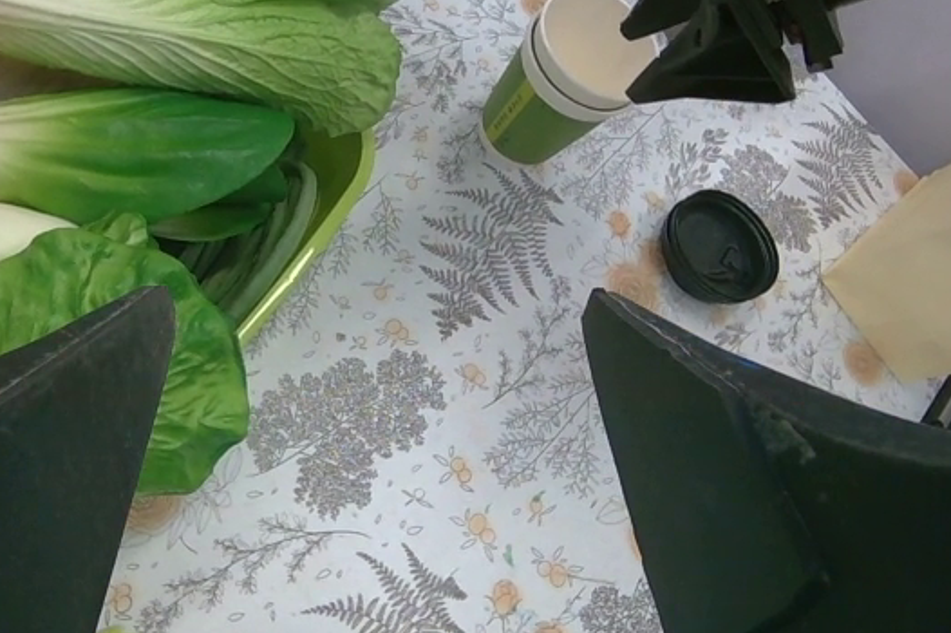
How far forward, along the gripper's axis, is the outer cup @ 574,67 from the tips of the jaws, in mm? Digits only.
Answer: 289
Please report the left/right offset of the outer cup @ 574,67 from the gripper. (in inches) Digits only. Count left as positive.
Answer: -4.8
